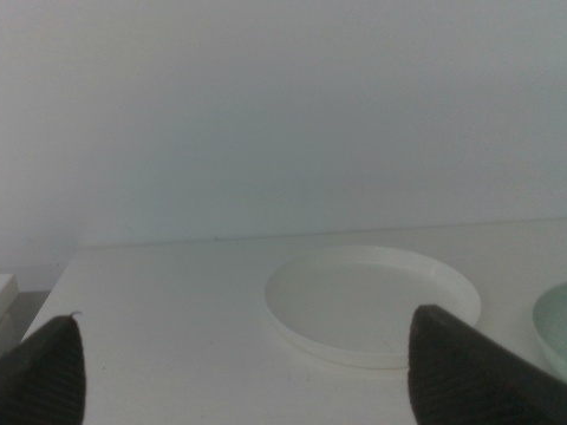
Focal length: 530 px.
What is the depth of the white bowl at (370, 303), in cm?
44.4
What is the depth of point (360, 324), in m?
0.46
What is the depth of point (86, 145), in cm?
61.3
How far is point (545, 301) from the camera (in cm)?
43.9
